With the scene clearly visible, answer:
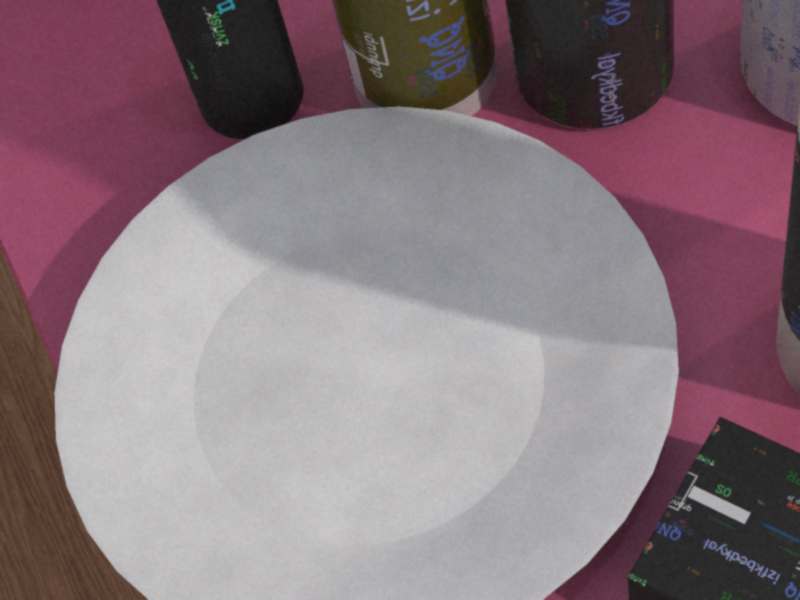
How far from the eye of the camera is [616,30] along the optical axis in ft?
2.344

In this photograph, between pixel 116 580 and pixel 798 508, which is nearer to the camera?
pixel 798 508

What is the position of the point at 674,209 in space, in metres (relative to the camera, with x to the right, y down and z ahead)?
(0.122, -0.040, 0.749)

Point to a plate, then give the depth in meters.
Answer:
(368, 368), 0.724 meters

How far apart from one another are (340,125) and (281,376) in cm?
12.3

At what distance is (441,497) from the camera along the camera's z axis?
68.8cm

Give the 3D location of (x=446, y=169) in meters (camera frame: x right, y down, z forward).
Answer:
(0.021, -0.059, 0.760)

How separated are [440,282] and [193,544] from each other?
0.158 meters

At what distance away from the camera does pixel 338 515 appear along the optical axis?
2.265ft

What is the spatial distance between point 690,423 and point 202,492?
8.02 inches

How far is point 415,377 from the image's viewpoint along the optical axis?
2.358 feet

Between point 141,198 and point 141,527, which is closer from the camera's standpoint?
point 141,527

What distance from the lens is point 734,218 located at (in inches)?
29.21

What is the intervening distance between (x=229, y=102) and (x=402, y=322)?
5.36 inches

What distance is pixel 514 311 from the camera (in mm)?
729

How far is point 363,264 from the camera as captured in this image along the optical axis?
0.752 metres

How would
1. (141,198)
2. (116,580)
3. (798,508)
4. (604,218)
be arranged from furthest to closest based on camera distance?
(116,580) → (141,198) → (604,218) → (798,508)

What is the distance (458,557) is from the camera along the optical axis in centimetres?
66.8
